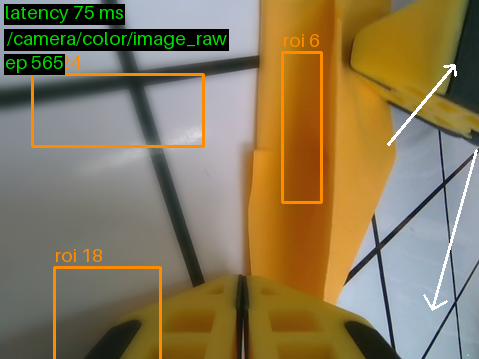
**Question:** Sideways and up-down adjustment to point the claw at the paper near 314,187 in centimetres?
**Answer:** right 2.8, up 2.0

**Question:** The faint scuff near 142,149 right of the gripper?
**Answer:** No.

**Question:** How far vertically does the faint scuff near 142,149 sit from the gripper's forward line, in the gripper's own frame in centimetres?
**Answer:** up 4.5

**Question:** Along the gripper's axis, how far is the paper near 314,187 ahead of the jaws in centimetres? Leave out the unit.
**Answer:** 3.2

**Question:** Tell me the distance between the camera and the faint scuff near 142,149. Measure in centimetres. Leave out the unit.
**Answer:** 7.7

